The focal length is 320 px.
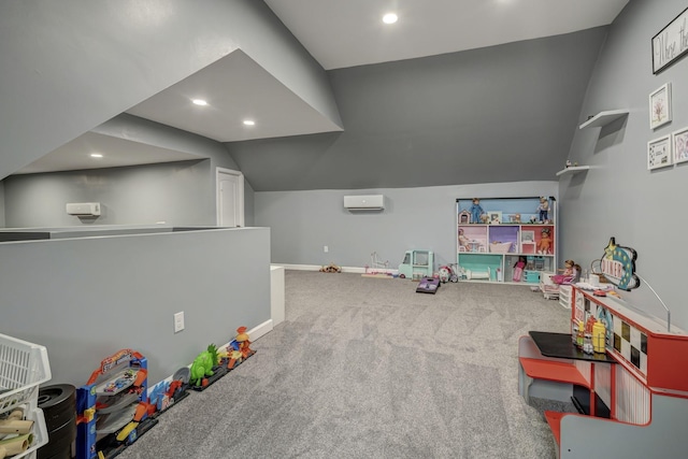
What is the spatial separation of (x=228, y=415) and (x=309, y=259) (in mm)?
4625

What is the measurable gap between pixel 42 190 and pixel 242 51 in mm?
7059

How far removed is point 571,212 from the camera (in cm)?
426

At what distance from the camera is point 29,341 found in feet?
4.31

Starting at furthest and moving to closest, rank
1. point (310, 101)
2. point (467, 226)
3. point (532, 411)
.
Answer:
point (467, 226)
point (310, 101)
point (532, 411)

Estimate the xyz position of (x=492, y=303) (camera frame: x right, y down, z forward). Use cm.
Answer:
(179, 89, 388)

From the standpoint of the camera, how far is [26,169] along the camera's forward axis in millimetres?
6203

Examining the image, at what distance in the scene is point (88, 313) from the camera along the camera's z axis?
1.53 m

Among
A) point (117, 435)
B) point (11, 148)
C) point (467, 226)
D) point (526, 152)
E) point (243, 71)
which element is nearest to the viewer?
point (11, 148)

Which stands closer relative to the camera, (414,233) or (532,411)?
(532,411)

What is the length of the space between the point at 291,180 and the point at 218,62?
372 cm

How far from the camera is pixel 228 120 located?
399cm

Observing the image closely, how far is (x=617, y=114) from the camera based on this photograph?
2.67m

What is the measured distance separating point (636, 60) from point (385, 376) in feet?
10.1

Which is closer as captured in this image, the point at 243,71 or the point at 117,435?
the point at 117,435

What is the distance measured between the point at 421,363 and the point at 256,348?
1302mm

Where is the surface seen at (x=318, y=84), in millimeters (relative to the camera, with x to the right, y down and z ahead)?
(-281, -1615, 3586)

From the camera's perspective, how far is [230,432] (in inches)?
63.7

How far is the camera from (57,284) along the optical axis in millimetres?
1410

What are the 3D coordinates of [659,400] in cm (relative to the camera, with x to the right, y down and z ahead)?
(121, 66, 124)

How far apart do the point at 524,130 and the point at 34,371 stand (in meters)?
4.94

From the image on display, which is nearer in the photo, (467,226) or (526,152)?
(526,152)

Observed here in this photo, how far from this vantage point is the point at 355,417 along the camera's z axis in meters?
1.74
